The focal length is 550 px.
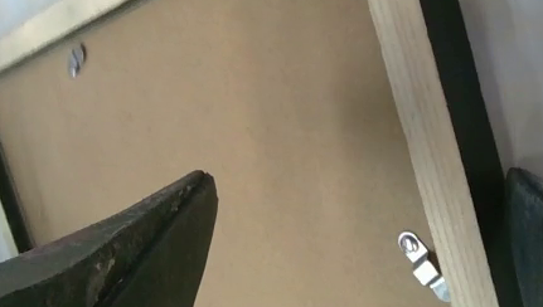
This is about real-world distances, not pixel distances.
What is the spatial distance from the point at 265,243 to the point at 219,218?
2.6 centimetres

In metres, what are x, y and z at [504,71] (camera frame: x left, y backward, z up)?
(-0.061, -0.134, 0.021)

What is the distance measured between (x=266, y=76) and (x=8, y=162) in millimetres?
258

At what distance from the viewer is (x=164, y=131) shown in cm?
24.4

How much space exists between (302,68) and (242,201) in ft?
0.215

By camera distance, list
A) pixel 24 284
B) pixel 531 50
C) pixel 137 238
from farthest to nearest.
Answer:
pixel 531 50 > pixel 137 238 > pixel 24 284

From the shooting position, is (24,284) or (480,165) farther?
(480,165)

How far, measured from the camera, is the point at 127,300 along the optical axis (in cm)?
10.2

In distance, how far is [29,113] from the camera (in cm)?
34.0

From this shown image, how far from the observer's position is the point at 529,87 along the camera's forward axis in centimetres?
13.0

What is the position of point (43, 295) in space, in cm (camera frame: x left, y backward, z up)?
(2.9, -7.9, -1.8)

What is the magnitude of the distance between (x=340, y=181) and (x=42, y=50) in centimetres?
19.7

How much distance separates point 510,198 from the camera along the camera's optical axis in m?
0.133

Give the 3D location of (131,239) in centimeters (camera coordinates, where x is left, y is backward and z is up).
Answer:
(2.4, -10.5, -1.5)

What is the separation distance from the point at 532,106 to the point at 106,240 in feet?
0.337

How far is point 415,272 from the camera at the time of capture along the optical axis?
165 mm

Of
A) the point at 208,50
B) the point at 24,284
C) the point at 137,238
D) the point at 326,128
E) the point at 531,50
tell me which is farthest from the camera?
the point at 208,50

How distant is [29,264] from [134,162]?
0.586 ft

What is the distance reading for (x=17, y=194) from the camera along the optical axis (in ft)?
1.273

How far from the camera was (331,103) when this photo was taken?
0.561 feet

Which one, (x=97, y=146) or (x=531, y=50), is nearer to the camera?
(x=531, y=50)

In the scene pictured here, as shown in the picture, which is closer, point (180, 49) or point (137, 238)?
point (137, 238)

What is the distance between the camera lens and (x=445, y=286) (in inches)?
6.02
